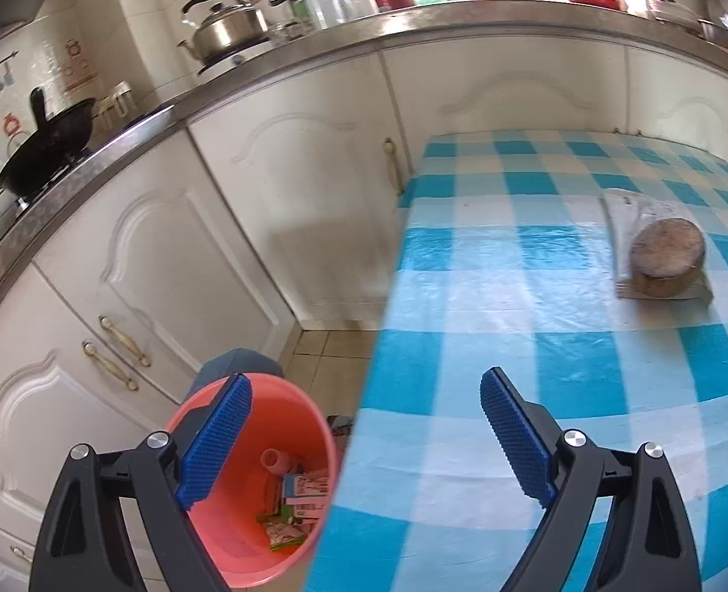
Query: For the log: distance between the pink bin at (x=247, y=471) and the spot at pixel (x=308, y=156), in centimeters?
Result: About 53.3 cm
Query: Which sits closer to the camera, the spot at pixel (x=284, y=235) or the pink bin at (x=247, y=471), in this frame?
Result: The pink bin at (x=247, y=471)
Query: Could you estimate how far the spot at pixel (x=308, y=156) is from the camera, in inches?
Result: About 20.7 in
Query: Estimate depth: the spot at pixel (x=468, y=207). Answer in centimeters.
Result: About 27.8 cm
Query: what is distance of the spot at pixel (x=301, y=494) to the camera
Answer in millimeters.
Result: About 351 mm
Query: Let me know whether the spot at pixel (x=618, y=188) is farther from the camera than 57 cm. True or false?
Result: False
